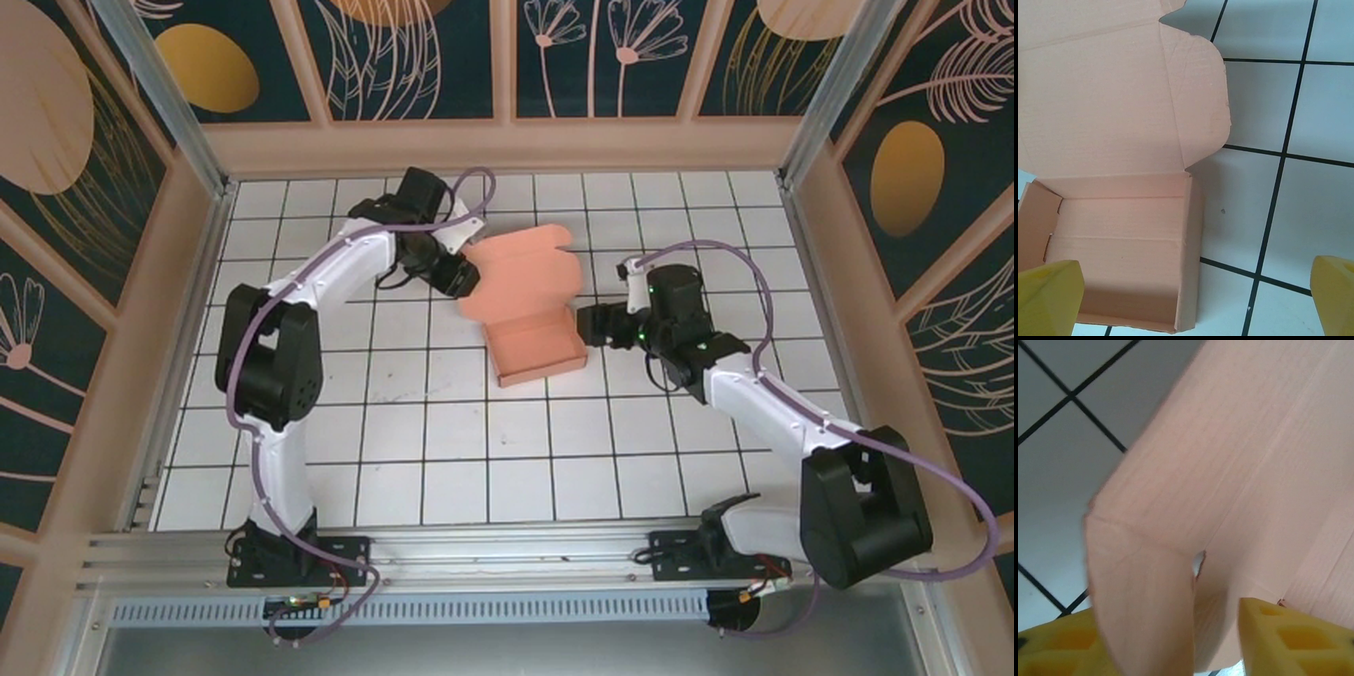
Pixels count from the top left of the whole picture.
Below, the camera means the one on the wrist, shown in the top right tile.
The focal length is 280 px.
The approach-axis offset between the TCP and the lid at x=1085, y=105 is 133 mm.
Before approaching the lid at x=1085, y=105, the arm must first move 78 mm left and 25 mm up.
